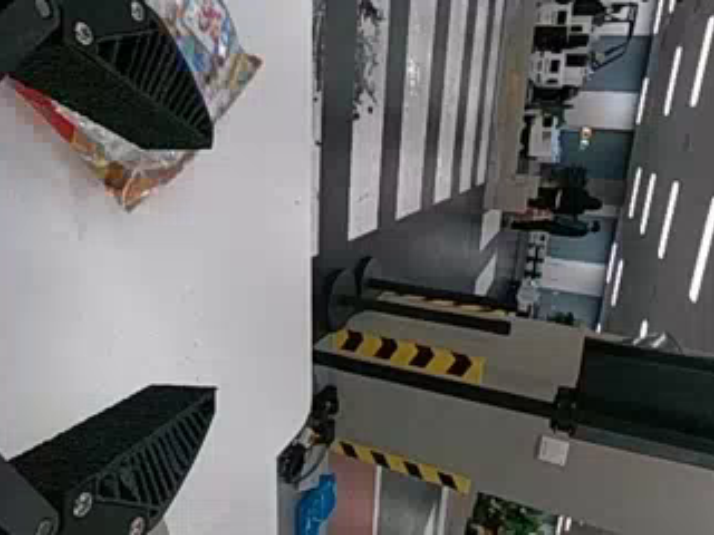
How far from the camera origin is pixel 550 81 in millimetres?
8063

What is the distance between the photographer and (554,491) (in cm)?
219.7

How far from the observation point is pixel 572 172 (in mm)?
11785

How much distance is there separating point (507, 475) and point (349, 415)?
0.85 m

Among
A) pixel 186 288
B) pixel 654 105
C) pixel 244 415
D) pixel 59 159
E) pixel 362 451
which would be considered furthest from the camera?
pixel 654 105

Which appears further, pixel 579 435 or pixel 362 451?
pixel 362 451

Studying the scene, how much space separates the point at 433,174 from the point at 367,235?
1.31 meters

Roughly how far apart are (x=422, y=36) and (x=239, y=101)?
3.03 meters

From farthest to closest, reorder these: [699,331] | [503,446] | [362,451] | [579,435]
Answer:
[699,331]
[362,451]
[503,446]
[579,435]

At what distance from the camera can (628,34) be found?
10.90 metres

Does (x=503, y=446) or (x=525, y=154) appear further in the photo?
(x=525, y=154)

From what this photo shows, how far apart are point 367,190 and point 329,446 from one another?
1.40 m

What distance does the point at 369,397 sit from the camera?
8.305 ft

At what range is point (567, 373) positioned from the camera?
7.280ft

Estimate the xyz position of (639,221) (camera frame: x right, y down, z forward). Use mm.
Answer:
(6075, -987, 10001)

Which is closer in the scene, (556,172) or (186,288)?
(186,288)

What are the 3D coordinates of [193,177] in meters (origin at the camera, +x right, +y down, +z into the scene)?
(-0.138, -0.077, 0.420)

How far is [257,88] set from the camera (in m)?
0.48

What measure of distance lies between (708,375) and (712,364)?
0.04m

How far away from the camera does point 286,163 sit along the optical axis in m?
0.55

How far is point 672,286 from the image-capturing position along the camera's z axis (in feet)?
21.33

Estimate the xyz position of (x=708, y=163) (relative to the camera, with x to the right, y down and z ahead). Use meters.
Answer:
(4.441, -1.315, 5.791)

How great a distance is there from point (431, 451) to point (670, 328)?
540.9 cm
